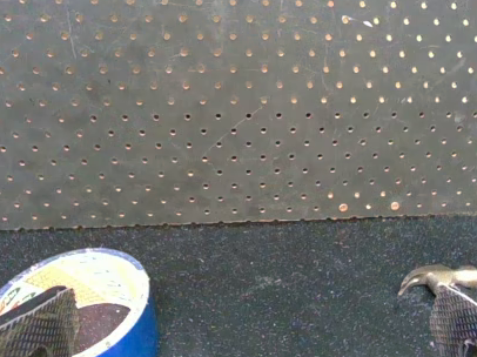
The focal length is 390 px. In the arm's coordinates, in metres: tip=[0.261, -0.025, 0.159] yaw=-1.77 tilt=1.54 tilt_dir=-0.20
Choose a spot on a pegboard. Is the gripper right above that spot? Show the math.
Pegboard: at (259, 112)
Where the gripper would land: below the picture
Gap right in the picture ≈ -0.002 m
Gap up in the picture ≈ 0.253 m
Picture right, in the arm's axes = (cos(yaw), sin(yaw)) = (cos(-1.77), sin(-1.77)) = (-0.198, -0.980)
Picture up, in the arm's axes = (-sin(yaw), cos(yaw)) = (0.980, -0.198)
Move = gap right * picture right + gap up * picture up = -0.002 * (-0.198, -0.980) + 0.253 * (0.980, -0.198) = (0.248, -0.048) m
New position = tip + move = (0.261, -0.025) + (0.248, -0.048) = (0.509, -0.073) m
Length of the move = sqrt(0.248^2 + (-0.048)^2) = 0.253 m
Lined up (within 0.02 m)? 0.253 >= 0.02, so no
